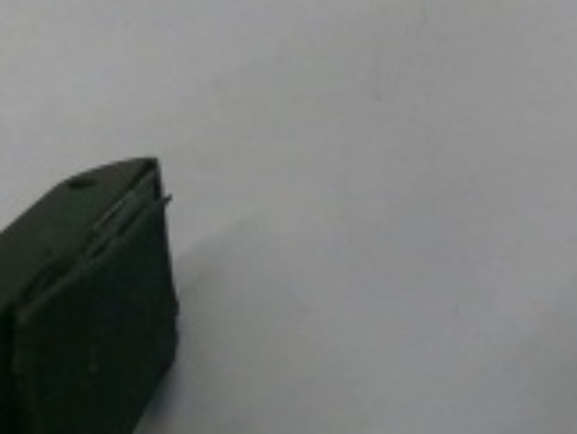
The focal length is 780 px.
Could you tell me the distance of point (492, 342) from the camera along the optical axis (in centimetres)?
10.3

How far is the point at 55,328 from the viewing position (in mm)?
73

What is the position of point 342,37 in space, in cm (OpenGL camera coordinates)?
(0.9, 2.9, -12.8)

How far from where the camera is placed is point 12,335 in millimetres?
68

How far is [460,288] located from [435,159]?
0.021m

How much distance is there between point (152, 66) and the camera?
13.0 cm

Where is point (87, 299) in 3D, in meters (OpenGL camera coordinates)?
(-0.019, -0.008, -0.078)

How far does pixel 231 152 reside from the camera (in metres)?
0.121

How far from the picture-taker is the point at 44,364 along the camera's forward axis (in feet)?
0.234

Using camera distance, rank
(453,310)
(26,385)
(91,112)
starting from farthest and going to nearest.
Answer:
1. (91,112)
2. (453,310)
3. (26,385)

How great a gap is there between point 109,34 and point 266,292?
2.10 inches

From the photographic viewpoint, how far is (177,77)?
0.422 feet

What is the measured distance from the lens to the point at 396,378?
103mm

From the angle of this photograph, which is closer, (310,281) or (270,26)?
(310,281)

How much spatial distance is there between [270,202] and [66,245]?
0.043 meters

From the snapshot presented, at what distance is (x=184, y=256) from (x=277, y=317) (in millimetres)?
17

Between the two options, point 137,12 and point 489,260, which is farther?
point 137,12

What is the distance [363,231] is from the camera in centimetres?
11.3

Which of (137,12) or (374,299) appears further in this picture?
(137,12)

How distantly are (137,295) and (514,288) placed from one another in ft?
0.167

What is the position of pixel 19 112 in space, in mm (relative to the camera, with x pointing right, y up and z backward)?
(-41, 16, -129)

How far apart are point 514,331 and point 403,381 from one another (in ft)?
0.055

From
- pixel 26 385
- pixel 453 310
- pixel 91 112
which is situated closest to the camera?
pixel 26 385
